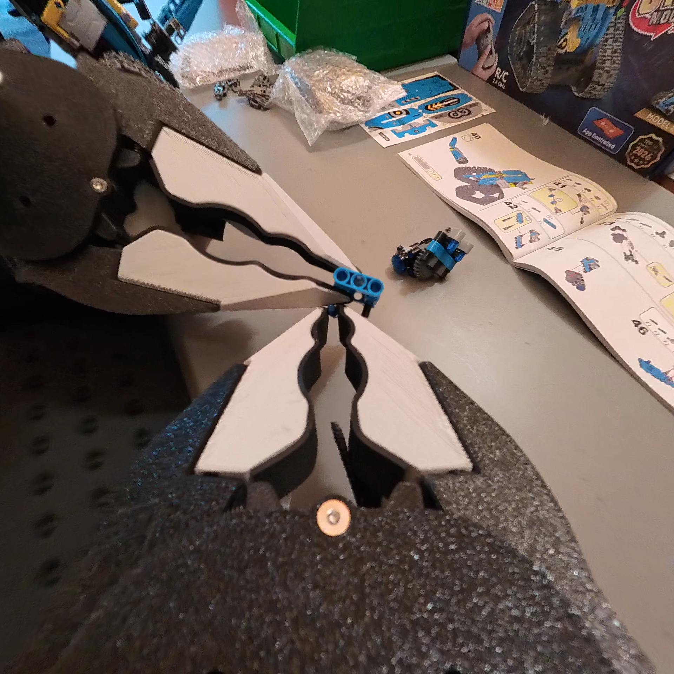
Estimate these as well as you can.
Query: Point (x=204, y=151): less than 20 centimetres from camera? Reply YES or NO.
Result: YES
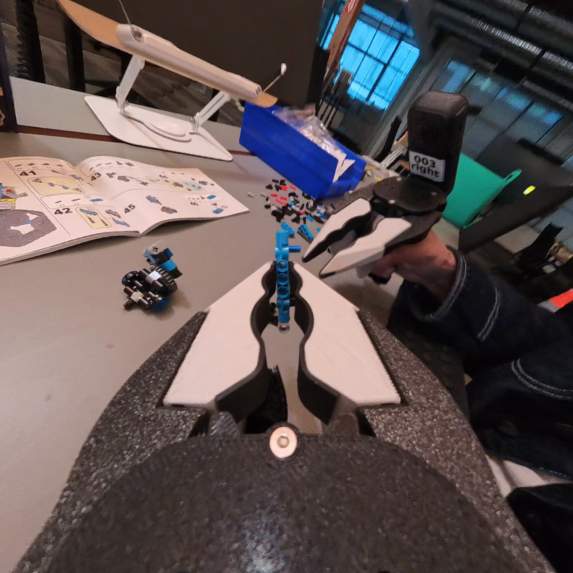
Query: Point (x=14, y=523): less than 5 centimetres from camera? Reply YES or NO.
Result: NO
